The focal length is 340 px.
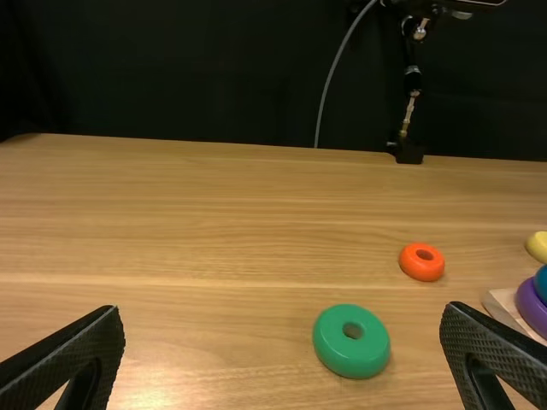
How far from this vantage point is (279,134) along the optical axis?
71.0 cm

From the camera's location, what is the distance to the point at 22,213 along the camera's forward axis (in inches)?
14.73

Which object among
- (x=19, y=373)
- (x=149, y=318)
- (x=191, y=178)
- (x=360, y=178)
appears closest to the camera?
(x=19, y=373)

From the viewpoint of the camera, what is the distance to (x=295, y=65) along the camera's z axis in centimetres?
64.1

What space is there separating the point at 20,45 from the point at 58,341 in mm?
722

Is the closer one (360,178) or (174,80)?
(360,178)

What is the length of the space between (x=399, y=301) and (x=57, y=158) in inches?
20.09

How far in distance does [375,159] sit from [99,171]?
0.448 m

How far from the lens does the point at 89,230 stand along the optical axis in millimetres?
358

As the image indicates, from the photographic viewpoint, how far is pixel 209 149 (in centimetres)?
57.8

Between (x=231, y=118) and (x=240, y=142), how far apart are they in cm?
5.5

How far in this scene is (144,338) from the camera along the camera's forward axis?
25.1 centimetres

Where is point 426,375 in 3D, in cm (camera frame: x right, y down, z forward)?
(11.0, 12.6, 24.2)

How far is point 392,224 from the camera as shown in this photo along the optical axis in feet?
1.365

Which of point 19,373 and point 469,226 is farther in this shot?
point 469,226

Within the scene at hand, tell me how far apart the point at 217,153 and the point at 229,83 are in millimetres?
175

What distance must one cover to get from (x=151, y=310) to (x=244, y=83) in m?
0.502

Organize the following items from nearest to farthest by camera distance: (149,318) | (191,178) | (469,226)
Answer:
(149,318) < (469,226) < (191,178)

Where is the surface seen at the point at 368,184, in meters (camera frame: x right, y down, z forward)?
(0.139, -0.028, 0.505)

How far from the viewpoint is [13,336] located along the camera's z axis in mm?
243

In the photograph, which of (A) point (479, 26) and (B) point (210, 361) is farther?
(A) point (479, 26)

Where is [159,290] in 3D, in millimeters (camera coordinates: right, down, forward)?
(-103, 77, 292)

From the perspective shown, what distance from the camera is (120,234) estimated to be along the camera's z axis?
14.02 inches
